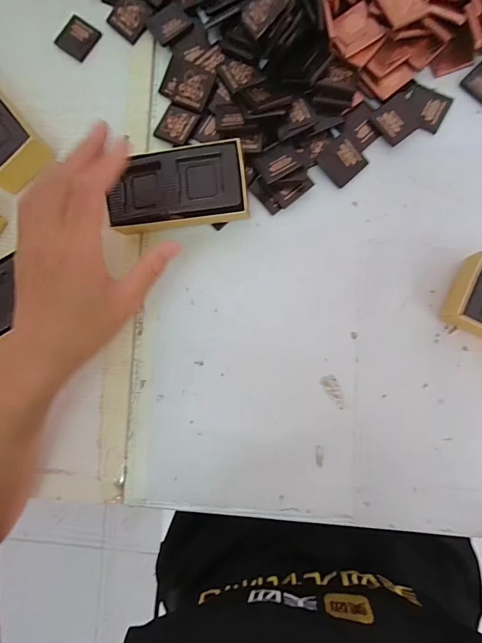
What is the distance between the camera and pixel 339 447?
11.15 inches

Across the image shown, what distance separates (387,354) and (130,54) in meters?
0.357

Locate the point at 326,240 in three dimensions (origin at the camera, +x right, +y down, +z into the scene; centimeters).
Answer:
(7.2, -6.8, 29.1)

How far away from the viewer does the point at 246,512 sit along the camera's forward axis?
0.287 metres

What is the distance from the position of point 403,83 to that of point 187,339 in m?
0.280

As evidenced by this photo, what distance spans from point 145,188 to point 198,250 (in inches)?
2.56

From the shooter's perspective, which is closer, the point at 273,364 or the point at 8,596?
the point at 273,364

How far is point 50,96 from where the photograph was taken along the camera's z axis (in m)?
0.326

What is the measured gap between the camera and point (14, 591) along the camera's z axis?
89.6 cm

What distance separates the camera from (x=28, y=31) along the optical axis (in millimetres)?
332

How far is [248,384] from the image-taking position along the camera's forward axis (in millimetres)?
293

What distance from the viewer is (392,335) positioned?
0.287 meters

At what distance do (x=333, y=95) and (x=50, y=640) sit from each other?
1341 millimetres

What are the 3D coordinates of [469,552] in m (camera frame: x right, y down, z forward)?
(0.285, 0.289, 0.433)

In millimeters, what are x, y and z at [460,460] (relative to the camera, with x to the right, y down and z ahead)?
(173, 109, 274)

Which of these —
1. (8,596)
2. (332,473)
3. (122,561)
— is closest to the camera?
(332,473)

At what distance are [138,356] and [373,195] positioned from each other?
0.805ft

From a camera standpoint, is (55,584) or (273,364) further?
(55,584)

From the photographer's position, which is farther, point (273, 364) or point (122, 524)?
point (122, 524)

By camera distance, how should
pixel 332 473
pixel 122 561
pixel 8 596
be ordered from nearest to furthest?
1. pixel 332 473
2. pixel 8 596
3. pixel 122 561

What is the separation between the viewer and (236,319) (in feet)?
0.974

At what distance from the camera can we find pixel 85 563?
101.2cm

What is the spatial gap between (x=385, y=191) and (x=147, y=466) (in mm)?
309
